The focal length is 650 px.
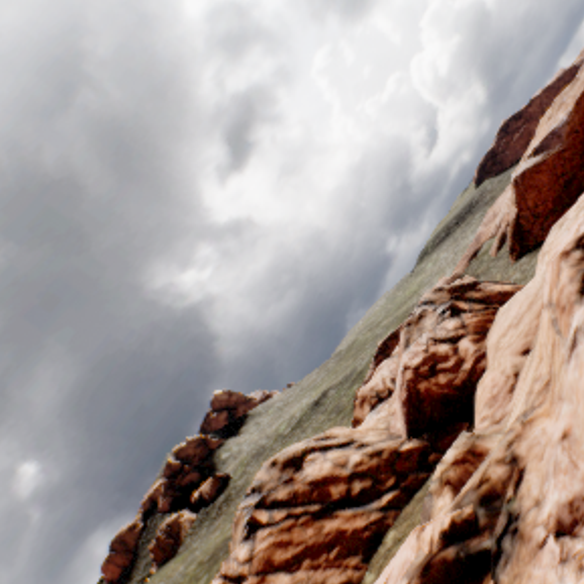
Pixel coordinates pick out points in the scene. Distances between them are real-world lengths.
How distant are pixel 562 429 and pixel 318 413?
5721 centimetres

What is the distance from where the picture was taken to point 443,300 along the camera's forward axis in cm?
4637

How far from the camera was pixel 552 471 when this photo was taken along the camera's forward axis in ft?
61.3

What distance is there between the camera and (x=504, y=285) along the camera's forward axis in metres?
44.5

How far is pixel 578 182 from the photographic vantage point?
166 feet

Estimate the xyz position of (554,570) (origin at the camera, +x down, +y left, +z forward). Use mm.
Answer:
(7589, -7181, 16593)

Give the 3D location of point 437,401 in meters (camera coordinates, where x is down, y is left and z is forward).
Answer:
(6.44, -8.81, 37.34)

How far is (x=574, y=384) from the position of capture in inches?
714

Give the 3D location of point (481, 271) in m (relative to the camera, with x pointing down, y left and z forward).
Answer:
(-2.03, -19.29, 62.15)

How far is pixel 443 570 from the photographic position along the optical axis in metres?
21.5

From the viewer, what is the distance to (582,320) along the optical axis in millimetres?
18296

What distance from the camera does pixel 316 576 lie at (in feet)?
109

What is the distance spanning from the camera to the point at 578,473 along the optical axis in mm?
17400
